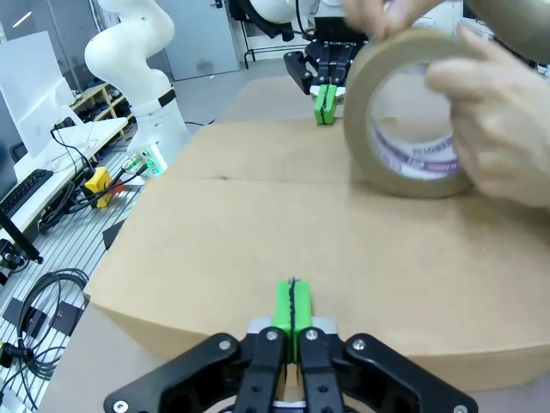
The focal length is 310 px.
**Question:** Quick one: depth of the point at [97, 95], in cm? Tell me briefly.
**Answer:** The point at [97, 95] appears at a camera distance of 263.4 centimeters.

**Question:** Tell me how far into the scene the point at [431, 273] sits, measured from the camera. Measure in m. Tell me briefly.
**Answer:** The point at [431, 273] lies at roughly 0.170 meters from the camera.

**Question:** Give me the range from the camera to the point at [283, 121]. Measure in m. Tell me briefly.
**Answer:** The camera is separated from the point at [283, 121] by 0.327 meters.

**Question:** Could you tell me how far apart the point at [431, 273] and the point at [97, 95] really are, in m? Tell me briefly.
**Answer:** Measured point to point, the point at [431, 273] and the point at [97, 95] are 3.372 meters apart.

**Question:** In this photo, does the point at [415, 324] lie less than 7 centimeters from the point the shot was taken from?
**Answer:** nope

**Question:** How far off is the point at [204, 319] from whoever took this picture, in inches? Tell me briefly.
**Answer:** The depth of the point at [204, 319] is 6.7 inches.

